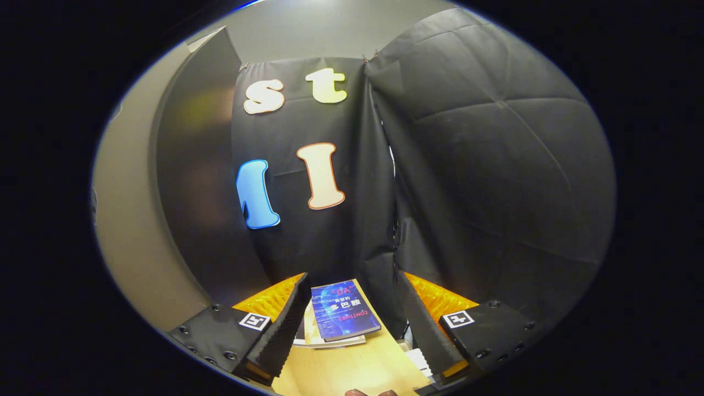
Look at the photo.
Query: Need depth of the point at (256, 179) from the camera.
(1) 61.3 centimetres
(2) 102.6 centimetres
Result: 1
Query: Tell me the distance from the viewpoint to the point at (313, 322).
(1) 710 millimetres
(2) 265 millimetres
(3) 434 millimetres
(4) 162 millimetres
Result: 3
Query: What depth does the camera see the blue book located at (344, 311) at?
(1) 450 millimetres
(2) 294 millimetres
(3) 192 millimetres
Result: 1
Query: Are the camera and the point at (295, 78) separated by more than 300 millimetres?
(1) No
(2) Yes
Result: 2
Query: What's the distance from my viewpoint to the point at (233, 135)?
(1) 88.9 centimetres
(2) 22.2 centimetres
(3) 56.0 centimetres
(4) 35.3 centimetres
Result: 3
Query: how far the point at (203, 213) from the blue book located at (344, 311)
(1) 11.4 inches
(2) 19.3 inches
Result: 2
